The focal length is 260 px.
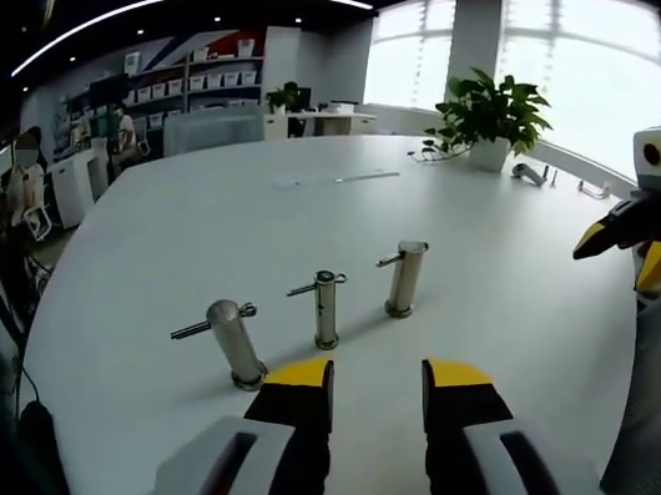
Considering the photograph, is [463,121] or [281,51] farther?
[281,51]

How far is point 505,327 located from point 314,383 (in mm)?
195

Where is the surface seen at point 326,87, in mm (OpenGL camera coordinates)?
(-208, 3260, -4714)

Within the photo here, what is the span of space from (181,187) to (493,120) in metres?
0.88

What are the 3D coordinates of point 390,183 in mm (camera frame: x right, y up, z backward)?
(124, 133, -527)

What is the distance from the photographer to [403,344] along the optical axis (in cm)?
18.7

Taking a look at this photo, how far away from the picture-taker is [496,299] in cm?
22.4

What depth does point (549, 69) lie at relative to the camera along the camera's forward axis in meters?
1.32

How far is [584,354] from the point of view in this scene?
14.4 centimetres

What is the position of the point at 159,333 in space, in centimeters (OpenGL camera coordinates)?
(-15.1, -7.2, -18.4)

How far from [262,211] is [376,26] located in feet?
15.01

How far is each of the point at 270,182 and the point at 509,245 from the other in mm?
443

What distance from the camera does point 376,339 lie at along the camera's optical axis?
19.2 cm

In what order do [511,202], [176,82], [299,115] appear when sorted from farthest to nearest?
[176,82] > [299,115] > [511,202]

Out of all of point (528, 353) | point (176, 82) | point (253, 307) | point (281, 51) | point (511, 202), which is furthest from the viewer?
point (281, 51)

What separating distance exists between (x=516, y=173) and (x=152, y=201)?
3.508 ft

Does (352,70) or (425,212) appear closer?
(425,212)

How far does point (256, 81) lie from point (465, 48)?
12.343 ft

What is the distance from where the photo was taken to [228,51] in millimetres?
3706

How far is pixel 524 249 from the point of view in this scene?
1.013 feet

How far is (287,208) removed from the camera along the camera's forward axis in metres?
0.40

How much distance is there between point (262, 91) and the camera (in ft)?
14.21

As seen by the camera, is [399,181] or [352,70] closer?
[399,181]
